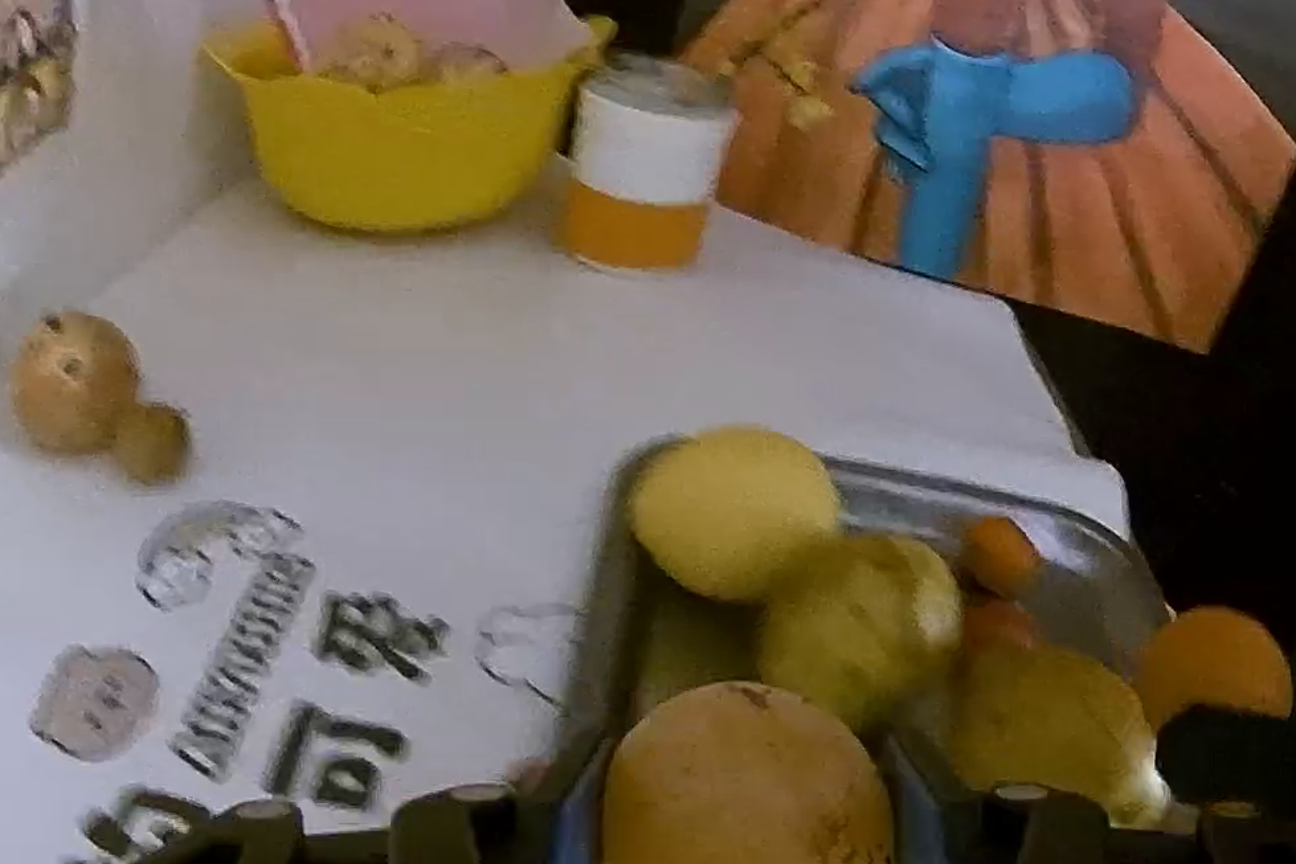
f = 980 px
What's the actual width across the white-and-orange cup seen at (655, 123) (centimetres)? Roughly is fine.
8
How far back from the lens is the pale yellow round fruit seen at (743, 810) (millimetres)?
128
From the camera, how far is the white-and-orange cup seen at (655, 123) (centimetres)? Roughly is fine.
45
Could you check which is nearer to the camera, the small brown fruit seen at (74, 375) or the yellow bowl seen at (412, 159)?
small brown fruit
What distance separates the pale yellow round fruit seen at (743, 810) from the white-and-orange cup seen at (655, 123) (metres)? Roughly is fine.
0.40
